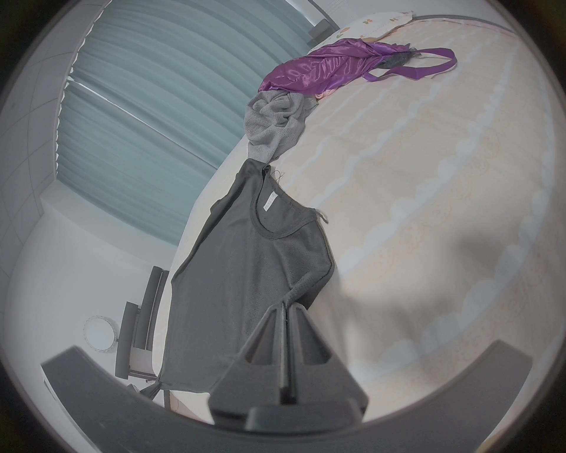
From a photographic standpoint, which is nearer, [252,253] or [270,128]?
[252,253]

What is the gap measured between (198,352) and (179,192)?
193.9 centimetres

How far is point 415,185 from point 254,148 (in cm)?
33.3

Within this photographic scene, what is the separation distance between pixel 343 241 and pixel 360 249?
0.017m

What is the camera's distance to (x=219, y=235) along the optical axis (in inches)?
13.62

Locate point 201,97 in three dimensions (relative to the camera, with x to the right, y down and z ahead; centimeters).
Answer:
(-73.7, -117.6, 103.0)

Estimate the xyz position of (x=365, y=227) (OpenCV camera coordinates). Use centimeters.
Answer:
(6.8, 0.1, 11.6)

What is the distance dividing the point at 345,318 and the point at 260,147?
34.7 cm

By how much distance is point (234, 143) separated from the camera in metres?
1.388

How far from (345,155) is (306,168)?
6.1 centimetres

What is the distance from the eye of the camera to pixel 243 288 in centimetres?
19.1

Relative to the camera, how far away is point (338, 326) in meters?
0.095

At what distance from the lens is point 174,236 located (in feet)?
6.932

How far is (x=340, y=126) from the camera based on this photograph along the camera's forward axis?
20.0cm

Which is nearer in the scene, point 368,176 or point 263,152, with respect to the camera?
point 368,176

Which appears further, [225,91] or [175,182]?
[175,182]

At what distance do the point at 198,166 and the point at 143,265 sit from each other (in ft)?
5.391

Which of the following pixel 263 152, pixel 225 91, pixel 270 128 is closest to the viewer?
pixel 270 128

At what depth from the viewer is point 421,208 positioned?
0.086 meters

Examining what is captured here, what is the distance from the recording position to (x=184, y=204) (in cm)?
176.8

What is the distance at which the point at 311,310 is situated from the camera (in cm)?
11.5

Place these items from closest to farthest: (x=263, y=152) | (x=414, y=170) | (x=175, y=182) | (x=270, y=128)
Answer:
1. (x=414, y=170)
2. (x=270, y=128)
3. (x=263, y=152)
4. (x=175, y=182)

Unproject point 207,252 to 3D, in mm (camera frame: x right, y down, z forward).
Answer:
(-192, 67, 364)
